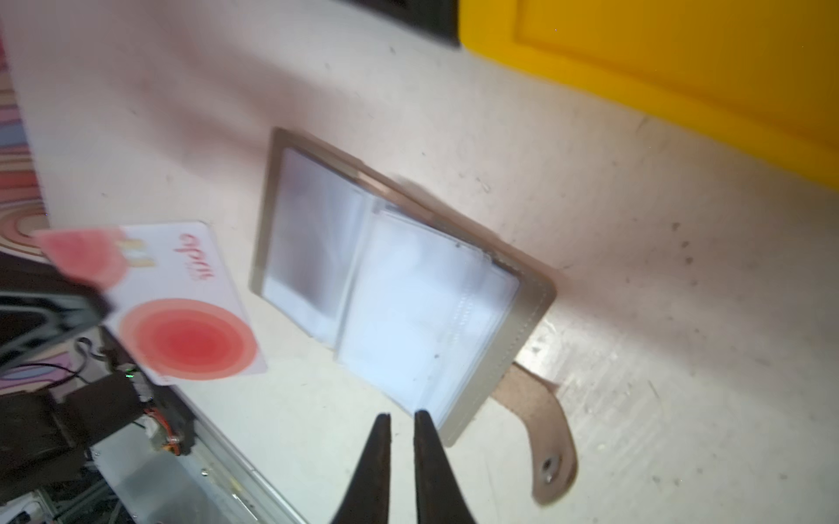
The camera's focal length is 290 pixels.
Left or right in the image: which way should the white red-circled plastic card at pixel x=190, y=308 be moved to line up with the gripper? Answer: Right
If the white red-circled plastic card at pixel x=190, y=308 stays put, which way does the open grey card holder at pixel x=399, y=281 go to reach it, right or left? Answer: Left
